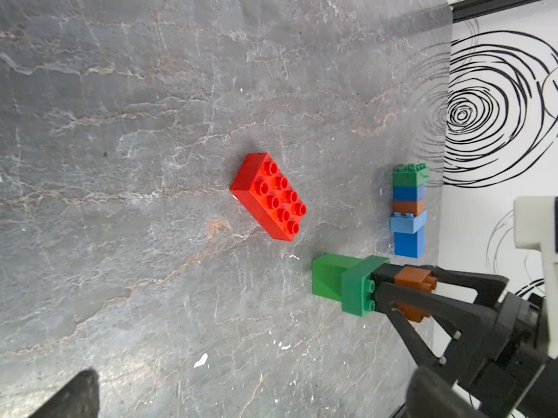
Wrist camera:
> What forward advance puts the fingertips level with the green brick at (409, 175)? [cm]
35.8 cm
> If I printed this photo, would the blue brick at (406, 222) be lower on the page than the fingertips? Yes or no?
no
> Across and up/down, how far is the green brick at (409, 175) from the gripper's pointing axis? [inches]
right: 8.7 in and down: 3.7 in
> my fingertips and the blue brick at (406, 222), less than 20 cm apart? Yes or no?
no
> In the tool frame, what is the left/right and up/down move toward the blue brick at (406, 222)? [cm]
right: 21.6 cm and down: 14.9 cm
